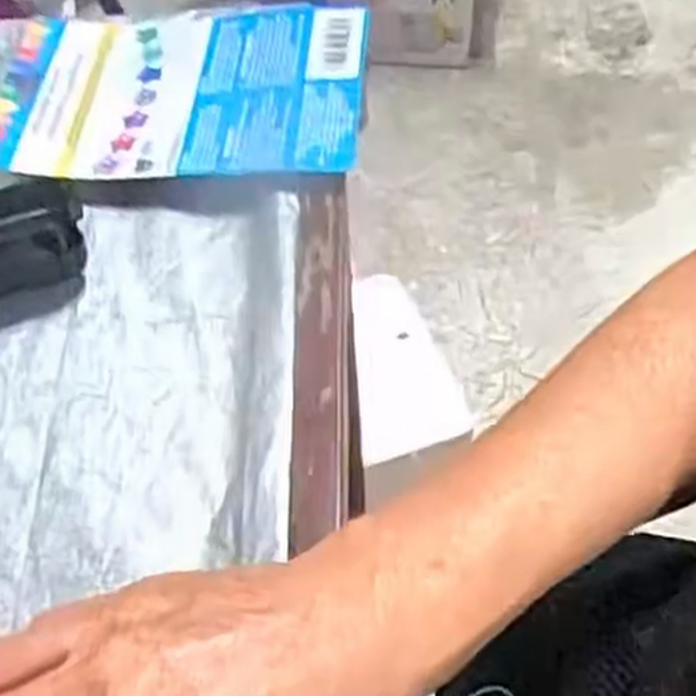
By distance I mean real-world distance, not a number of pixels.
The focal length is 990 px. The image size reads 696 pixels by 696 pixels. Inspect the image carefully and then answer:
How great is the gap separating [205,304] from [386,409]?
771mm

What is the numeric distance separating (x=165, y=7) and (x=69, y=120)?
4.830ft

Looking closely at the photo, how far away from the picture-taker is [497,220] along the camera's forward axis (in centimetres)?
139.3

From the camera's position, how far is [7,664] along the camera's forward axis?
0.290 m

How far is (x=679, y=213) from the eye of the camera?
1.403 m

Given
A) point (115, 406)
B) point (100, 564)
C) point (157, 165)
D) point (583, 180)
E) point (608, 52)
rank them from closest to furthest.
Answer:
point (100, 564) < point (115, 406) < point (157, 165) < point (583, 180) < point (608, 52)

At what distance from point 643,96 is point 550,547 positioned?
53.95 inches

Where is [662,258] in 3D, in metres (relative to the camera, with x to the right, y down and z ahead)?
(0.432, -0.122, 1.365)

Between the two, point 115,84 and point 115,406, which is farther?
point 115,84

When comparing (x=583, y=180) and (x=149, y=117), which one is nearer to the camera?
(x=149, y=117)

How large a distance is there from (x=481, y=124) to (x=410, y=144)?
115 millimetres

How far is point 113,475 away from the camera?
0.389 meters

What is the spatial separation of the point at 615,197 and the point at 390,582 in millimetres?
1226

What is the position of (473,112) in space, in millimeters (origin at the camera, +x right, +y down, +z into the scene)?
(188, -353, 1488)

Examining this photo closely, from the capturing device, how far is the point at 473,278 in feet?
4.351

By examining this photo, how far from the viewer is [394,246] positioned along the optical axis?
4.407ft

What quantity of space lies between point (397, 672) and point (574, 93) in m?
1.384

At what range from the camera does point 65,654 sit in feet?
0.917

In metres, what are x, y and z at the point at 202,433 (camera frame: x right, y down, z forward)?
(-0.059, 0.034, 0.396)

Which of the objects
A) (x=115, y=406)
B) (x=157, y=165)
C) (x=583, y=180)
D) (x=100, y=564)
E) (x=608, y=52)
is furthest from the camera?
(x=608, y=52)

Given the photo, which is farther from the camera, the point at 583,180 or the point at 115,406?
the point at 583,180

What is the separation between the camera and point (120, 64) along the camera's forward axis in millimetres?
504

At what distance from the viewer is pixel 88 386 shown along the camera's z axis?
41.3 centimetres
